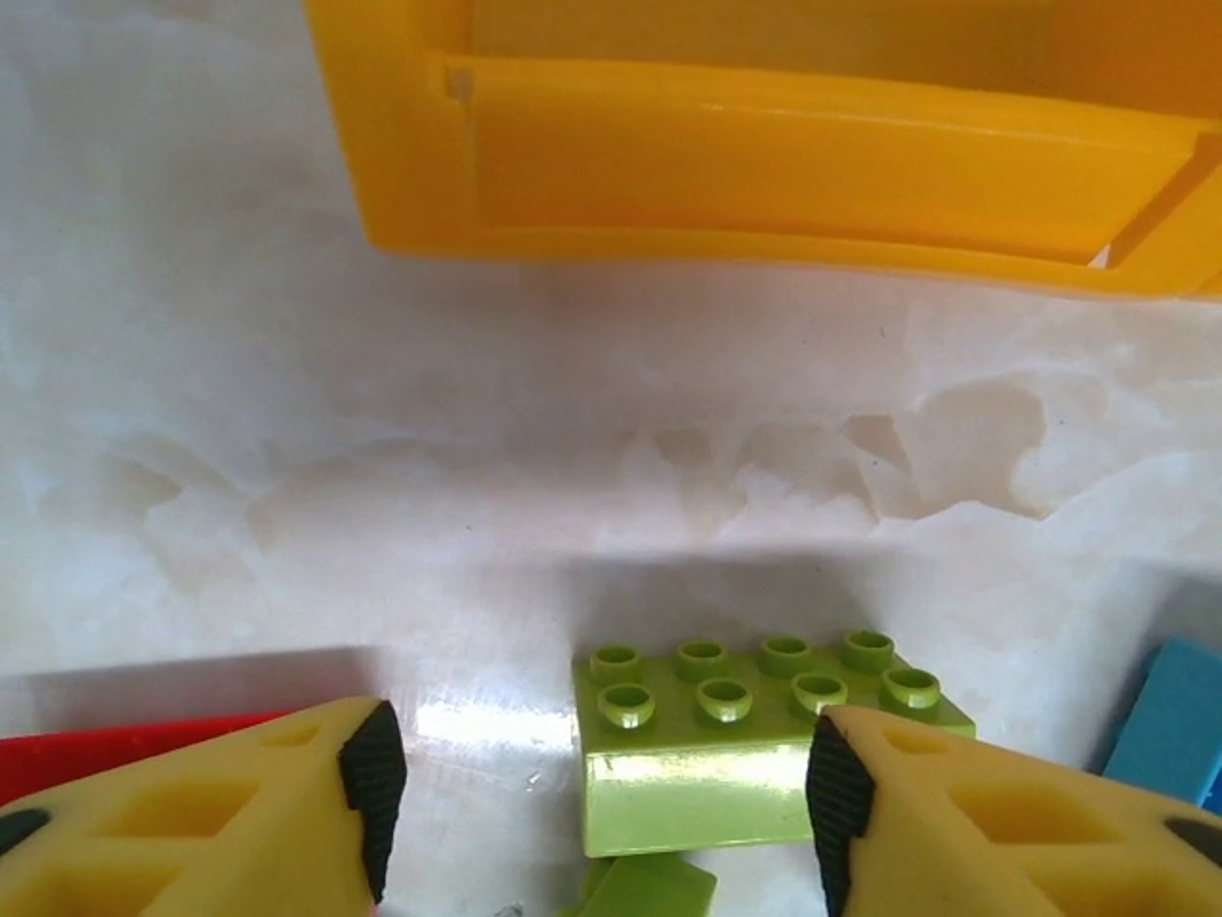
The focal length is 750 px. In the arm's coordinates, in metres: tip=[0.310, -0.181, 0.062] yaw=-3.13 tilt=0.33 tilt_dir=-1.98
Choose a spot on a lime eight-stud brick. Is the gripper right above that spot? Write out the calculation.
Lime eight-stud brick: pixel (764, 736)
Going straight down, the gripper lands at: (568, 605)
Error right in the picture ≈ 0.028 m
Error up in the picture ≈ -0.012 m
Picture right, in the arm's axes = (cos(yaw), sin(yaw)) = (cos(-3.13), sin(-3.13)) = (-1.000, -0.012)
Picture up, in the arm's axes = (-sin(yaw), cos(yaw)) = (0.012, -1.000)
Move = error right × picture right + error up × picture up = 0.028 × (-1.000, -0.012) + (-0.012) × (0.012, -1.000) = (-0.028, 0.012) m
New position = tip + move = (0.310, -0.181) + (-0.028, 0.012) = (0.282, -0.169) m
Distance to move = √((-0.028)² + 0.012²) = 0.030 m
Lined up (within 0.02 m)? 0.030 ≥ 0.02, so no
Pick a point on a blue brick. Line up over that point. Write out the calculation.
Blue brick: pixel (1169, 726)
Going straight down, the gripper lands at: (568, 605)
Error right in the picture ≈ 0.116 m
Error up in the picture ≈ -0.024 m
Picture right, in the arm's axes = (cos(yaw), sin(yaw)) = (cos(-3.13), sin(-3.13)) = (-1.000, -0.012)
Picture up, in the arm's axes = (-sin(yaw), cos(yaw)) = (0.012, -1.000)
Move = error right × picture right + error up × picture up = 0.116 × (-1.000, -0.012) + (-0.024) × (0.012, -1.000) = (-0.116, 0.023) m
New position = tip + move = (0.310, -0.181) + (-0.116, 0.023) = (0.194, -0.158) m
Distance to move = √((-0.116)² + 0.023²) = 0.118 m
Lined up to begin with (within 0.02 m)? 0.118 ≥ 0.02, so no
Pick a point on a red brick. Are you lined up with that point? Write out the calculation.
Red brick: pixel (115, 749)
Going straight down, the gripper lands at: (568, 605)
Error right in the picture ≈ -0.079 m
Error up in the picture ≈ -0.020 m
Picture right, in the arm's axes = (cos(yaw), sin(yaw)) = (cos(-3.13), sin(-3.13)) = (-1.000, -0.012)
Picture up, in the arm's axes = (-sin(yaw), cos(yaw)) = (0.012, -1.000)
Move = error right × picture right + error up × picture up = -0.079 × (-1.000, -0.012) + (-0.020) × (0.012, -1.000) = (0.079, 0.021) m
New position = tip + move = (0.310, -0.181) + (0.079, 0.021) = (0.389, -0.160) m
Distance to move = √(0.079² + 0.021²) = 0.082 m
Lined up (within 0.02 m)? 0.082 ≥ 0.02, so no
